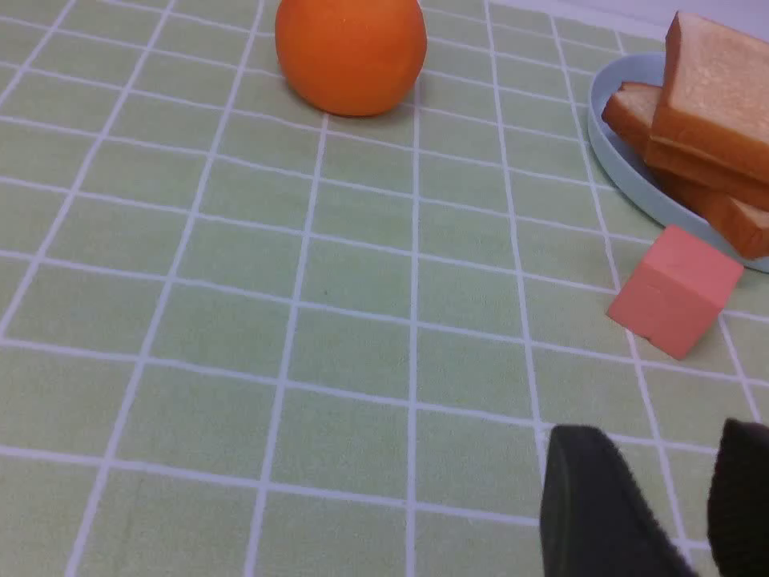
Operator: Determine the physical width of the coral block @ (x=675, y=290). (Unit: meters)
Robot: roughly 0.036 meters
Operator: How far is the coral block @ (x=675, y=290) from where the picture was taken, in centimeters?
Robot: roughly 28.9 centimeters
